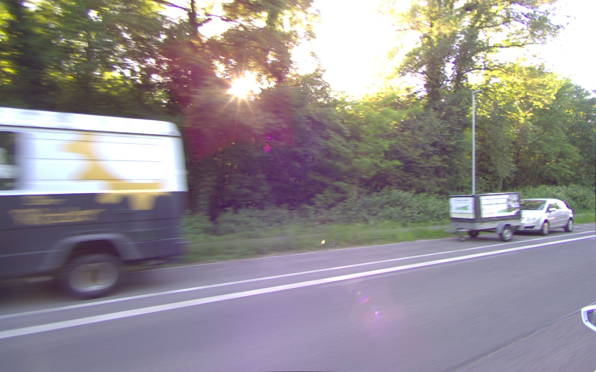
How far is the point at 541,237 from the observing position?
10.8m

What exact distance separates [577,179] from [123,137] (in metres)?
49.5

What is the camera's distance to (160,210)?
5031 millimetres

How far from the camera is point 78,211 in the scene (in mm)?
4416

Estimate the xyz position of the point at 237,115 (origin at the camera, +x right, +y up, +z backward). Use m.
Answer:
(-2.25, 2.54, -11.06)

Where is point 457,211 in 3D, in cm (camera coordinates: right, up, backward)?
(565, -81, -1101)

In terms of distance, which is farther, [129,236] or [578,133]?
[578,133]

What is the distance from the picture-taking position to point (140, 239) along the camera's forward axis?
4850 mm

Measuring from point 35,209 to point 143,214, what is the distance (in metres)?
1.32

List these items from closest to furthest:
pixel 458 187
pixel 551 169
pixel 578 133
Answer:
pixel 458 187 → pixel 578 133 → pixel 551 169

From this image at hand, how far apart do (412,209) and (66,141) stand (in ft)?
54.5

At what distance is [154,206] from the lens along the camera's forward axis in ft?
16.3

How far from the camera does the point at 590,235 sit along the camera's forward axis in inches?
441

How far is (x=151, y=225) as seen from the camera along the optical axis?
16.0ft

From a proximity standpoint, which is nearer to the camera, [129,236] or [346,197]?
[129,236]

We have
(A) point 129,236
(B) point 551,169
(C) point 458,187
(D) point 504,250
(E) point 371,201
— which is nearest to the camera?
(A) point 129,236

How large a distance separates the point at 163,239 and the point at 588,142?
50.1m

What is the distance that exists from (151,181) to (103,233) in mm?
1010

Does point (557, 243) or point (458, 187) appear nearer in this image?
point (557, 243)

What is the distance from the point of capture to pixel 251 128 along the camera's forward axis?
12.2 m

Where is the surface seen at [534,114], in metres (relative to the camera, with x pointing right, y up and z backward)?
(27.40, 8.33, -35.76)

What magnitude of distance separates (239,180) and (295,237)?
21.0ft

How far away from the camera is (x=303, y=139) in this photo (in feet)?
58.5
